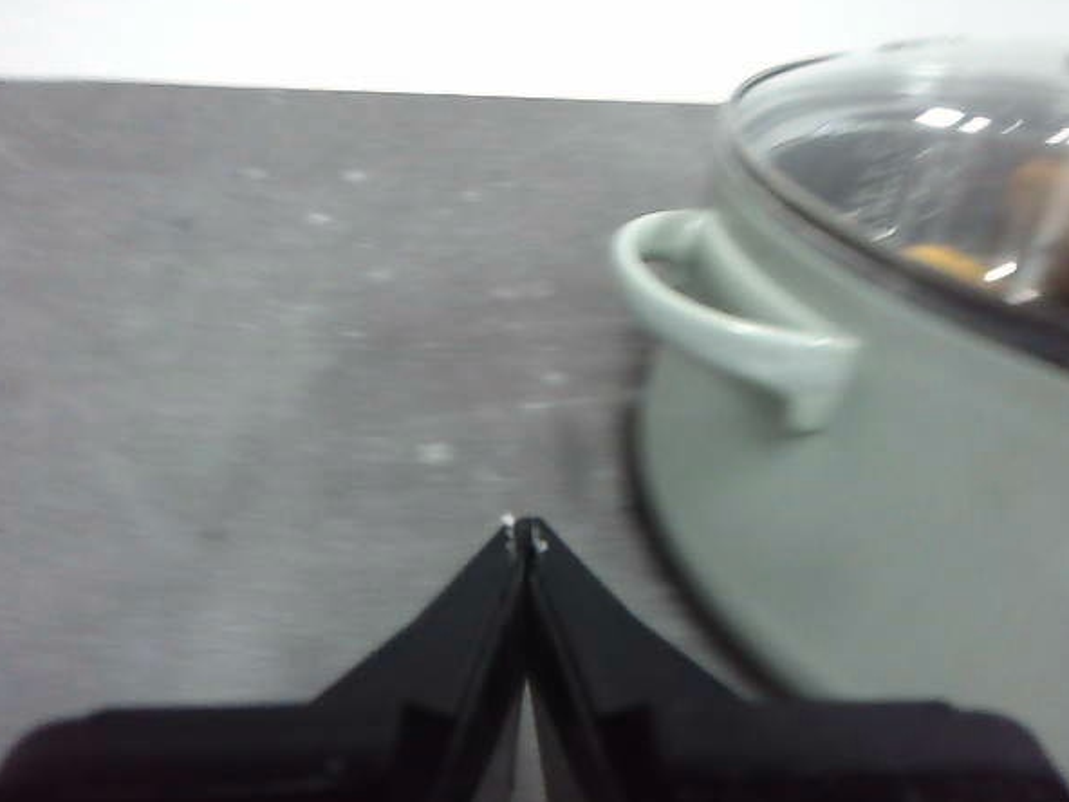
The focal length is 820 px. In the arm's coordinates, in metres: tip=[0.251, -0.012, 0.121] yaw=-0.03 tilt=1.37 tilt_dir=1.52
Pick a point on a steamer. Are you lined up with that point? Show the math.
Steamer: at (873, 470)
Spot straight below the gripper: below the image
Error right in the image ~ 0.080 m
Error up in the image ~ 0.047 m
Image right, in the arm's axes = (cos(yaw), sin(yaw)) = (cos(-0.03), sin(-0.03)) = (1.000, -0.030)
Image up, in the arm's axes = (-sin(yaw), cos(yaw)) = (0.030, 1.000)
Move = error right * image right + error up * image up = 0.080 * (1.000, -0.030) + 0.047 * (0.030, 1.000) = (0.081, 0.045) m
New position = tip + move = (0.251, -0.012) + (0.081, 0.045) = (0.332, 0.033) m
Length of the move = sqrt(0.081**2 + 0.045**2) = 0.093 m
Lined up (within 0.02 m)? 0.093 >= 0.02, so no
